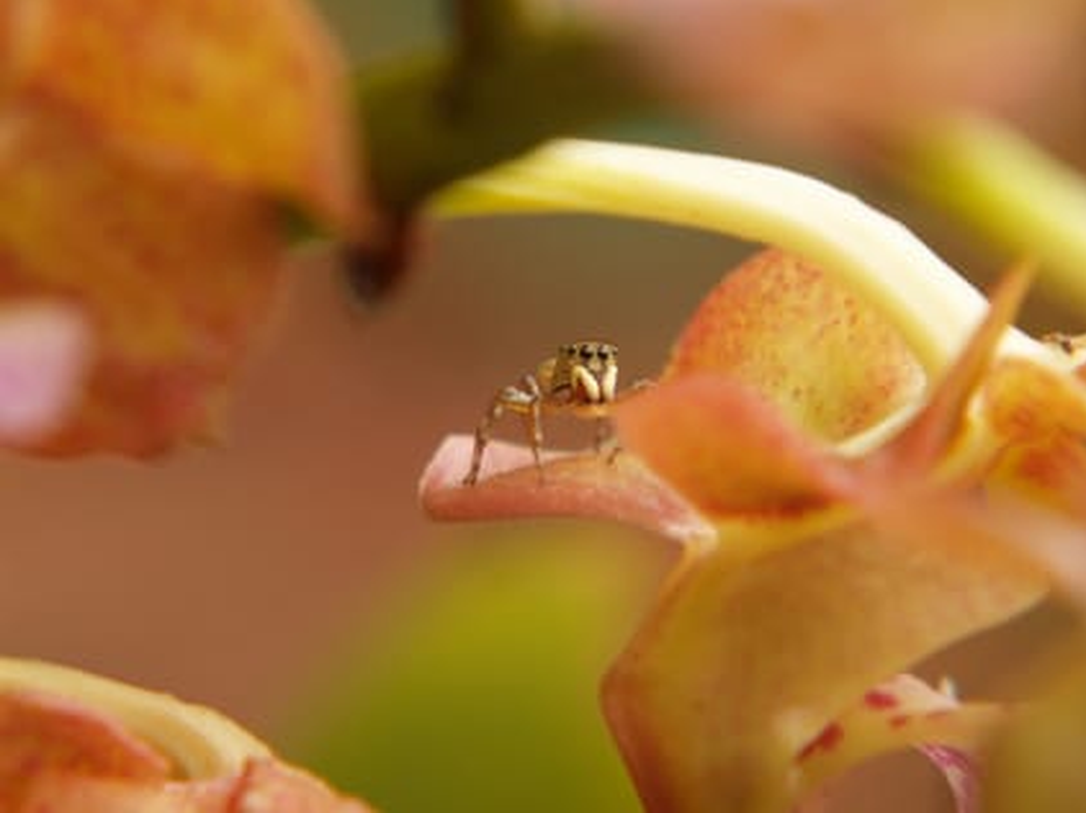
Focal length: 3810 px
the curved petal seen at (554, 490) z-depth:
143 mm
the pale yellow flower part seen at (747, 217) width, estimated:
3 mm
dist the pink petal seen at (729, 448) to the pale yellow flower part seen at (747, 217):
15 mm
the pale yellow flower part seen at (747, 217) z distance from camera:
135 mm
